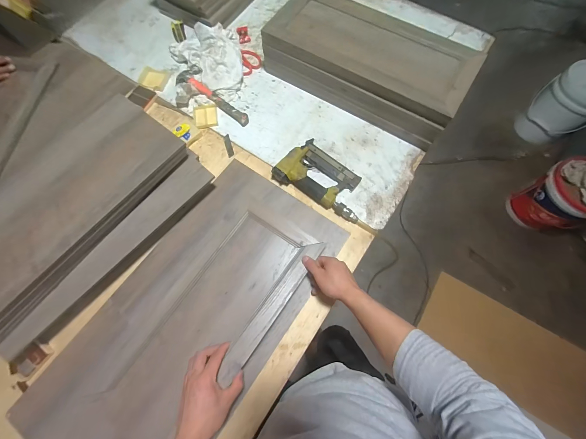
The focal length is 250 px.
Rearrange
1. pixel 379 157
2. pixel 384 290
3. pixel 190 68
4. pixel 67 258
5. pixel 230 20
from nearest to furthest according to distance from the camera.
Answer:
pixel 67 258 < pixel 379 157 < pixel 190 68 < pixel 230 20 < pixel 384 290

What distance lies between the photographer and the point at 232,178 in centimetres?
67.0

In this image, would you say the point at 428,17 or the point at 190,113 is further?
the point at 428,17

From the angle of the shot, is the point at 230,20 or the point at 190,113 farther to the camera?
the point at 230,20

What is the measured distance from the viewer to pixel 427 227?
1.707 meters

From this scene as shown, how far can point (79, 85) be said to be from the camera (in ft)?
2.516

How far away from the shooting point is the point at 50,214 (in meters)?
0.512

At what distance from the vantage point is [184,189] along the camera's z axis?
23.62 inches

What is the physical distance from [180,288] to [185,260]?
2.47 inches

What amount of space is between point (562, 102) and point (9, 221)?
257.6cm

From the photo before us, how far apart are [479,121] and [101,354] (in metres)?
2.201

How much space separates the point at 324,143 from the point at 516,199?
59.53 inches

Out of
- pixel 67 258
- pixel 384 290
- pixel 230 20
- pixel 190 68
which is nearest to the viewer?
pixel 67 258

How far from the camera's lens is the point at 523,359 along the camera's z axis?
1.289 m

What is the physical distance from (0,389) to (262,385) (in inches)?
20.74

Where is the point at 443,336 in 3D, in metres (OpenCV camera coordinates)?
(0.890, 0.696, 1.504)

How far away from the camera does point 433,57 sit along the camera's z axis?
0.628m

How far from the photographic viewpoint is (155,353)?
53.5cm

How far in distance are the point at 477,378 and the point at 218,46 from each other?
0.952 meters

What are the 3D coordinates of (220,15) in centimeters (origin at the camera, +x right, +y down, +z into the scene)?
(-23.8, -67.1, 83.4)

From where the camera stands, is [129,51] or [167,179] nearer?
[167,179]

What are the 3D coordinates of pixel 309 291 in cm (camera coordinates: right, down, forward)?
(3.8, 16.5, 58.0)

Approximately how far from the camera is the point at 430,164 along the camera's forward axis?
65.12 inches
